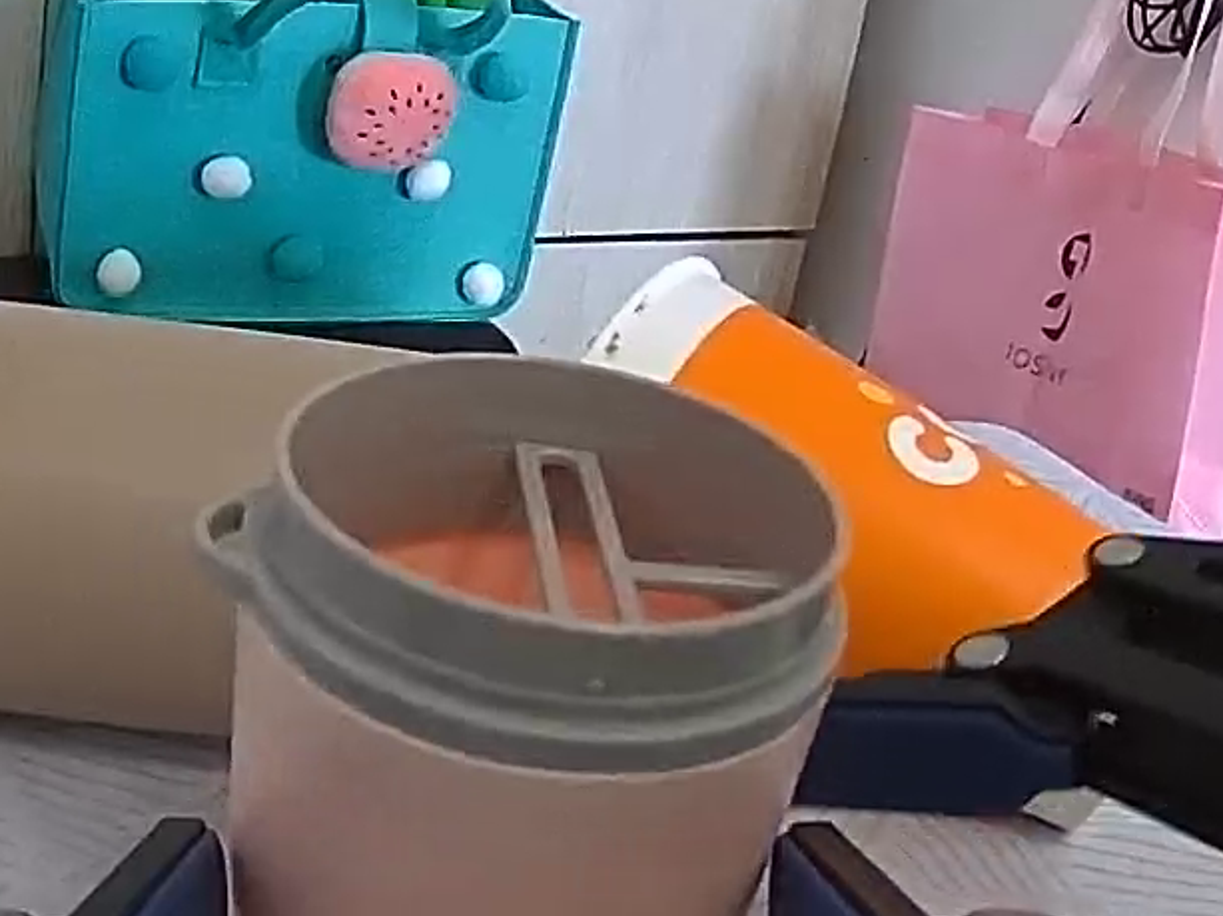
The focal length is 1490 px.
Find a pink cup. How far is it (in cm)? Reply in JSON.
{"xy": [503, 825], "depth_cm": 13.0}
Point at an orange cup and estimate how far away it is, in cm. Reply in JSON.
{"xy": [958, 537], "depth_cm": 28.7}
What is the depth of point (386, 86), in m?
0.767
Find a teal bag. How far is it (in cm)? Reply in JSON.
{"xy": [282, 132], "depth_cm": 79.2}
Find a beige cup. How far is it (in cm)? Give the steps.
Pixel: (82, 438)
Edge pixels: (127, 726), (178, 326)
Span in the image = √((178 - 127)² + (726 - 326)²) = 403 px
Real span ≈ 7.2 cm
Depth = focal length × real span / span in the image = 1490 × 7.2 / 403 = 26.6 cm
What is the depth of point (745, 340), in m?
0.311
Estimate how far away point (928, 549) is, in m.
0.287
